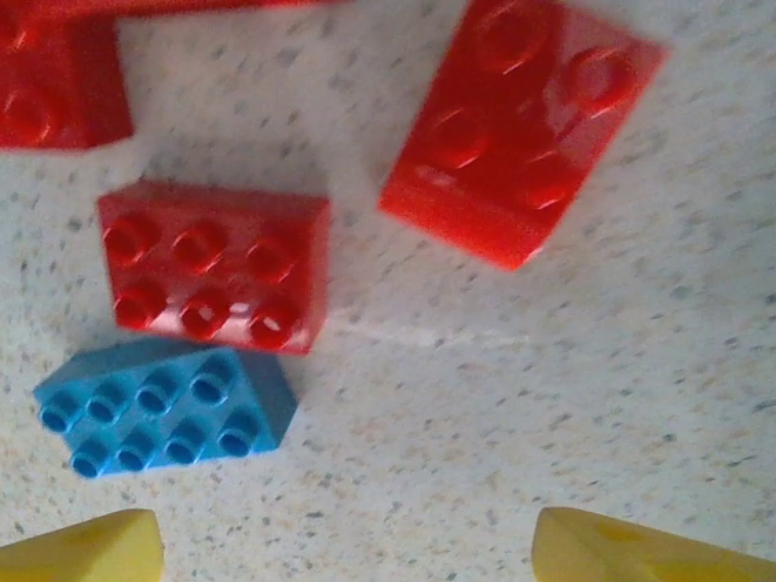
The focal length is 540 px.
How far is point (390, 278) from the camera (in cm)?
12.9
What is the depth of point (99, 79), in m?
0.110
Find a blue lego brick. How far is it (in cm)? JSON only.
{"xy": [145, 405], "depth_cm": 13.3}
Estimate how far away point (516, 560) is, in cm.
16.4
